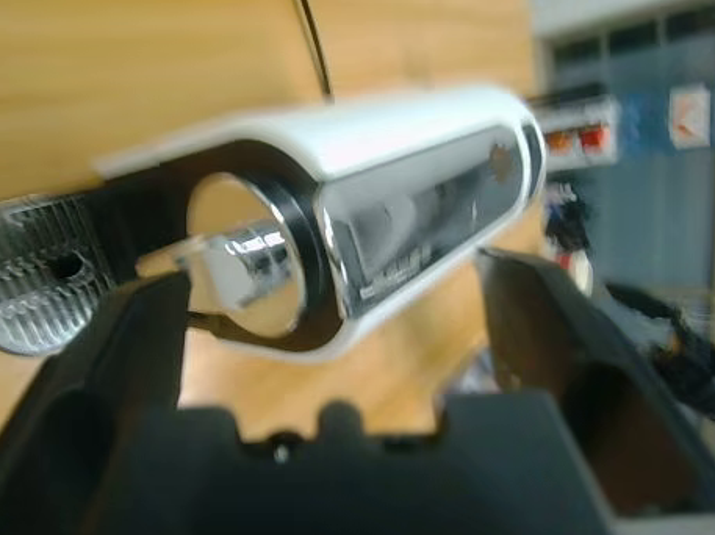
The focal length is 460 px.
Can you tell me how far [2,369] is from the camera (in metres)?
0.249

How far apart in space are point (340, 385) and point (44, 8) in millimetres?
401

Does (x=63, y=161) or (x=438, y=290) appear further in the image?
(x=438, y=290)

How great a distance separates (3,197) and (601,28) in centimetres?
273.7

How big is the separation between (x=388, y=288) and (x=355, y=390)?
366 millimetres

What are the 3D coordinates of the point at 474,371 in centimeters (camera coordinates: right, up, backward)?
(17.9, -16.0, -71.7)

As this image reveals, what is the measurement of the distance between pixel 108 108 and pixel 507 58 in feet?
2.377

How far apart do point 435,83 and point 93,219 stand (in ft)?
1.646

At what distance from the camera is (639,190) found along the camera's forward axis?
8.141ft

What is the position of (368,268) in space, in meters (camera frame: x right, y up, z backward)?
(0.004, 0.000, -0.173)

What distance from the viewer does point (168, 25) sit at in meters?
0.331

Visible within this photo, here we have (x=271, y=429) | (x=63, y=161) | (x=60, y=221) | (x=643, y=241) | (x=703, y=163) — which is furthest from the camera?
(x=643, y=241)

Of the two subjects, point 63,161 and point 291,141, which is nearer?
point 291,141

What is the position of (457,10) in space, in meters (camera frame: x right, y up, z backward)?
(0.137, 0.355, -0.681)

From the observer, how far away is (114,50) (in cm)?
30.1

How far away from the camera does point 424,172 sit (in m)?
0.206

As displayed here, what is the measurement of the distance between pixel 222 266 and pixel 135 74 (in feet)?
0.750

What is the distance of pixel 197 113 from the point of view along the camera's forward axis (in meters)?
0.352

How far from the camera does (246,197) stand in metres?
0.162

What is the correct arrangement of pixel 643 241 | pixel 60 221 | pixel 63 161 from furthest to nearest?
pixel 643 241, pixel 63 161, pixel 60 221

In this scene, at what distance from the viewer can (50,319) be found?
0.247m

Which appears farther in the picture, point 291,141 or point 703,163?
point 703,163

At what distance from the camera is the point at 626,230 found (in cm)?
255.0
